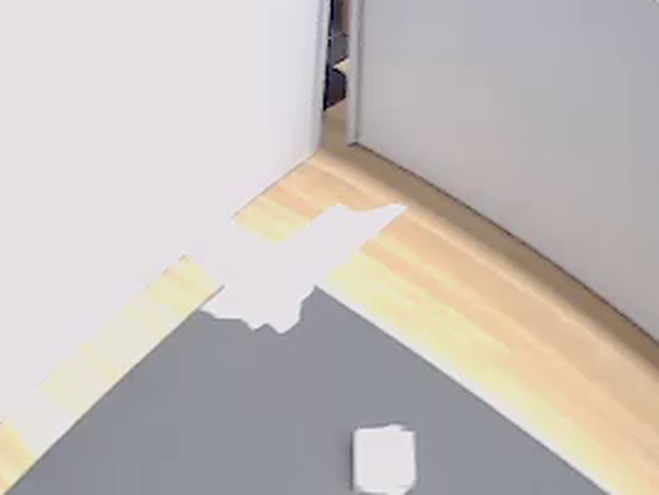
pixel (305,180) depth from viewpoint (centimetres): 40.5
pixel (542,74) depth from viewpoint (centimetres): 29.3
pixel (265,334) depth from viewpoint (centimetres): 33.0
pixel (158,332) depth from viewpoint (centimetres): 33.1
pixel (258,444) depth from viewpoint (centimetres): 29.2
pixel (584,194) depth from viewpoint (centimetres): 32.1
